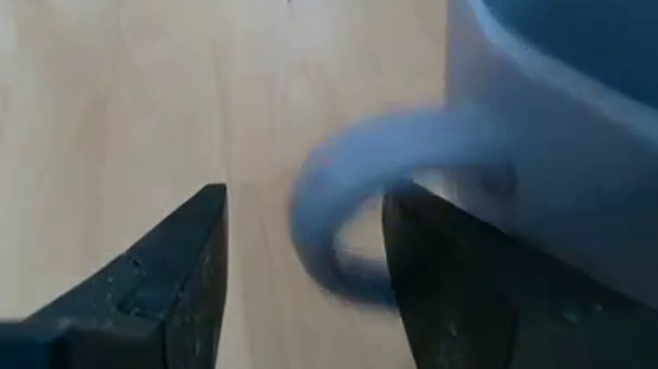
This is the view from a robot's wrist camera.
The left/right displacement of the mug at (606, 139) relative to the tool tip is 3.1 centimeters right.
